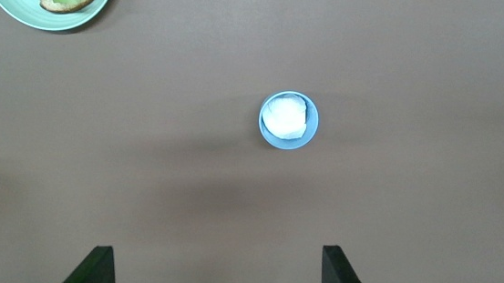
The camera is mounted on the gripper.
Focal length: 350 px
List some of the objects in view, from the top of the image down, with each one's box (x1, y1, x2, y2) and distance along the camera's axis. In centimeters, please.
small blue cup: [259, 91, 319, 149], 51.7 cm
white lump: [262, 94, 307, 140], 54.4 cm

